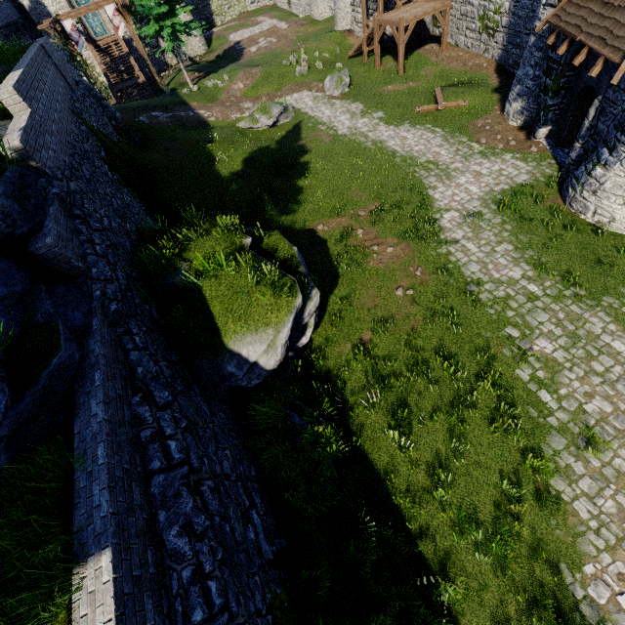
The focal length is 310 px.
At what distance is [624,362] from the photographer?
28.3 feet

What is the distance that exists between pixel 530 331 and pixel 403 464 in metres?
5.74

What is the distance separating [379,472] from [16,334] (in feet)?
27.7

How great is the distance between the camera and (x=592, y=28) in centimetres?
1068

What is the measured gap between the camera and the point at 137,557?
4.32 meters

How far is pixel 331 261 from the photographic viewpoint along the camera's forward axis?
13398mm

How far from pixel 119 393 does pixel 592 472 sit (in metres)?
10.6

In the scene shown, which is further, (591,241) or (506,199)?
(506,199)

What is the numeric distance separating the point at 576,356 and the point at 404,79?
2318 cm

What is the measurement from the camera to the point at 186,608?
4328 millimetres

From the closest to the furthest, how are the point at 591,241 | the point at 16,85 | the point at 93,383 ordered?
the point at 93,383 < the point at 16,85 < the point at 591,241

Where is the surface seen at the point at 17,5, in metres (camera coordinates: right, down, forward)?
(-30.72, -31.94, 32.50)

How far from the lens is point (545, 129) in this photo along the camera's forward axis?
15.1 metres

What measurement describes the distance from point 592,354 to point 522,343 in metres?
1.71

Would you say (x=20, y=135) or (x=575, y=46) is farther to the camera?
(x=575, y=46)

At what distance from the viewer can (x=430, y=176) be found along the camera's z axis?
51.2 feet

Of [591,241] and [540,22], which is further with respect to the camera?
[540,22]

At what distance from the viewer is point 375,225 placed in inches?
560

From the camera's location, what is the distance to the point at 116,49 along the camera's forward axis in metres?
32.3

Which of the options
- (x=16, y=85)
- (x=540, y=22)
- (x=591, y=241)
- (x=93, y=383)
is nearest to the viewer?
(x=93, y=383)

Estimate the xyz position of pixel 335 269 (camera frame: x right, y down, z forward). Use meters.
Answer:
(0.96, -1.82, 13.07)

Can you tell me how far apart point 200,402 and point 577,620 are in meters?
8.92

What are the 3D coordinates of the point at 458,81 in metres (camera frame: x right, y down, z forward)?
(9.84, -15.57, 21.06)
